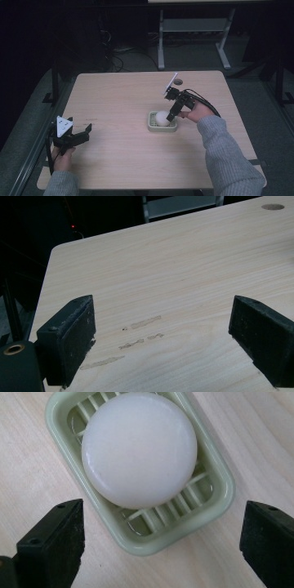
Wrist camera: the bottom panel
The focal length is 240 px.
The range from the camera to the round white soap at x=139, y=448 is 0.127 m.
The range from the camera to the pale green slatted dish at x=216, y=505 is 0.147 m.
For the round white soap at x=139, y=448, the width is 0.064 m.
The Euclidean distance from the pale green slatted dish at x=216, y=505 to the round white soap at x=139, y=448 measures 0.062 m.
